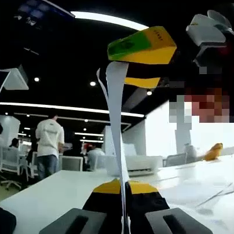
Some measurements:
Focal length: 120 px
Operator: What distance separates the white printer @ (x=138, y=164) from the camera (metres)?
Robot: I'd say 0.882 metres.
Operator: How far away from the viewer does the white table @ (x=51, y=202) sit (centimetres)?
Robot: 22.7 centimetres or so.
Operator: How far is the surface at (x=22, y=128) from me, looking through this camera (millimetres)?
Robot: 5195 millimetres, roughly.
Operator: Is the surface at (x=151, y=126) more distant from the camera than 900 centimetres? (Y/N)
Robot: N.
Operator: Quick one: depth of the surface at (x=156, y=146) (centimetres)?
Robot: The camera is 418.3 centimetres from the surface at (x=156, y=146).
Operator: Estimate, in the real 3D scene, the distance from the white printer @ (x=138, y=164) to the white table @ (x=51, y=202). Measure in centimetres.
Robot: That's roughly 75.4 centimetres.
